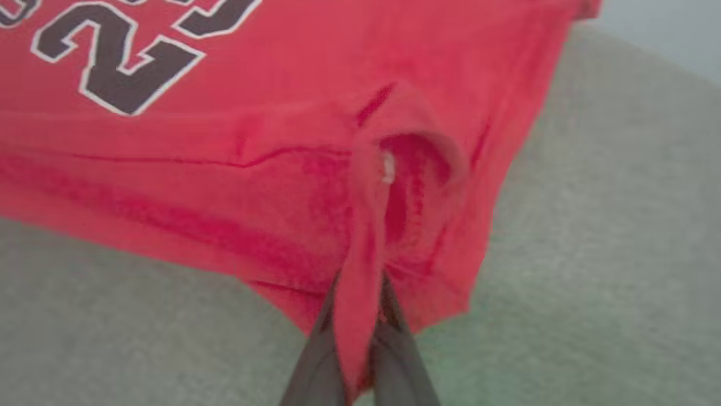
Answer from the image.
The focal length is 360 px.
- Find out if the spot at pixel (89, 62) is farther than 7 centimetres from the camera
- Yes
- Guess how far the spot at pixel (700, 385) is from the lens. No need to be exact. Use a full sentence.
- Looking through the camera, the spot at pixel (700, 385) is about 16 centimetres away.
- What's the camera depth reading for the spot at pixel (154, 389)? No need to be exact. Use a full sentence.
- The distance between the camera and the spot at pixel (154, 389) comes out to 13 centimetres.
